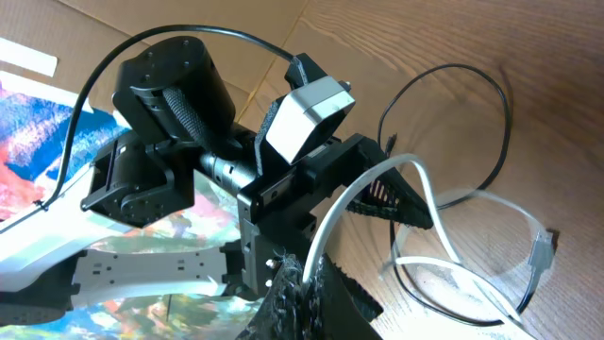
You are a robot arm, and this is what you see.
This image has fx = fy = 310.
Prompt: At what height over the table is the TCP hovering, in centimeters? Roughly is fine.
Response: 35

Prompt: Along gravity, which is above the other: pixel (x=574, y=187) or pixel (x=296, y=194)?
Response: pixel (x=296, y=194)

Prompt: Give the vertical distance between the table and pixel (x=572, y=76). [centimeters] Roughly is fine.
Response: 0

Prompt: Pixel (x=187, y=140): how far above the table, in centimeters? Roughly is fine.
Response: 34

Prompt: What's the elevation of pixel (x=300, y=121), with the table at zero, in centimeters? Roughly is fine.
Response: 32

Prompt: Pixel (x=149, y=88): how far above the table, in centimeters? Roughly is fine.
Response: 38

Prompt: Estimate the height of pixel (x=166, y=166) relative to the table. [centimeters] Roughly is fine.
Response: 35

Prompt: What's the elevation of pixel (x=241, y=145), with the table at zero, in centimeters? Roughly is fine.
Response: 31

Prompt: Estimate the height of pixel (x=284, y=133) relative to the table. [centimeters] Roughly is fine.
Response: 32

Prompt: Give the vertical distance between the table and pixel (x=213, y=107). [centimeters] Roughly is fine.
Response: 34

